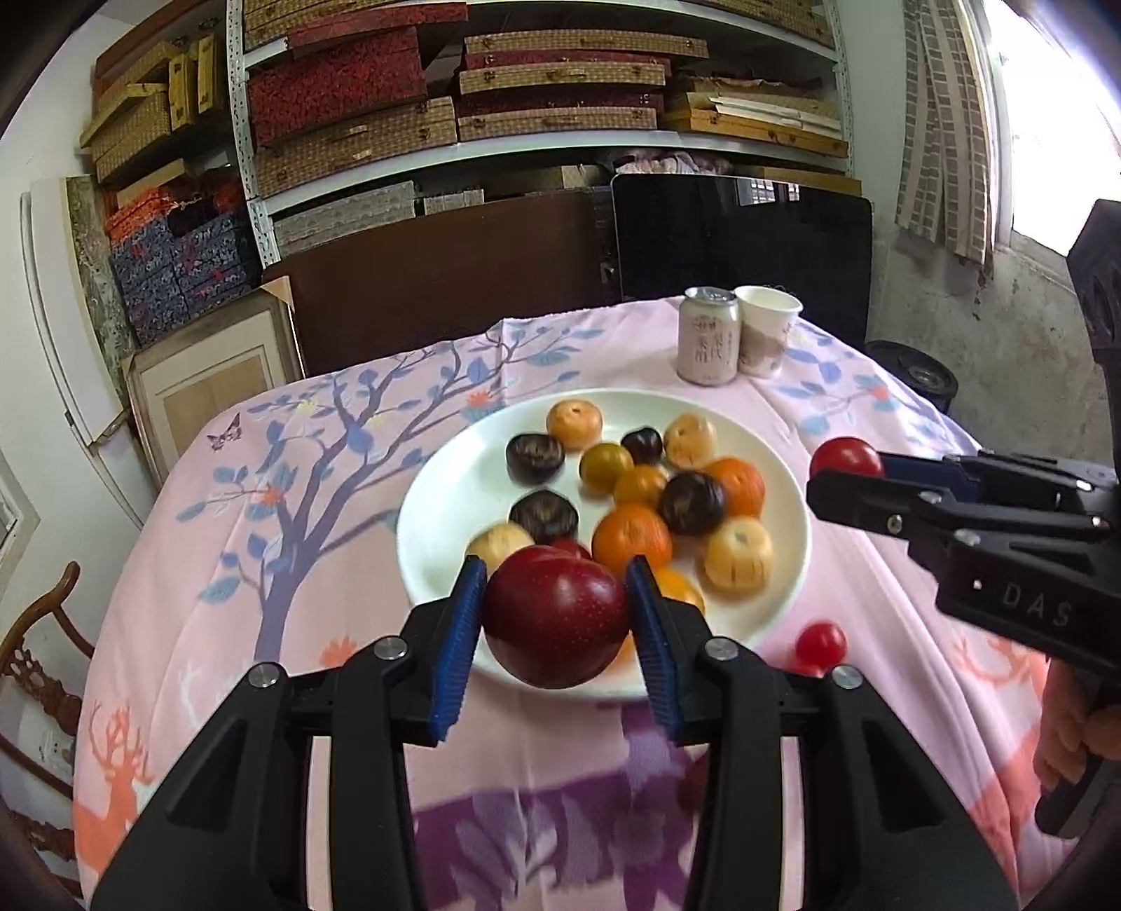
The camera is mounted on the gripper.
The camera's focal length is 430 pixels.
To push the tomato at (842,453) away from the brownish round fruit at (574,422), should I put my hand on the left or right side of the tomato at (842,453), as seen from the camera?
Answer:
left
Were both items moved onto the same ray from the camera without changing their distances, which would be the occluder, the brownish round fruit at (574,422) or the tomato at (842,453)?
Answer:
the tomato
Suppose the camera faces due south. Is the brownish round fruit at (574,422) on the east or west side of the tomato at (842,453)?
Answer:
east
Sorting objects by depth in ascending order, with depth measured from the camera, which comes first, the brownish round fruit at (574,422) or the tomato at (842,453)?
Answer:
the tomato
